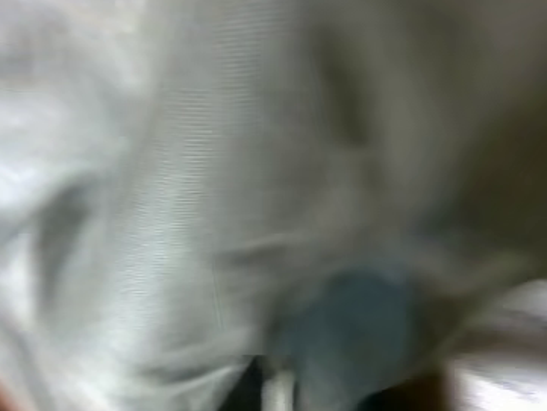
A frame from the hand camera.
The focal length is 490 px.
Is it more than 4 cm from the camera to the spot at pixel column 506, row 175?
yes
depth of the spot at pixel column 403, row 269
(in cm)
9.2
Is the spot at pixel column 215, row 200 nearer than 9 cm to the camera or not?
no
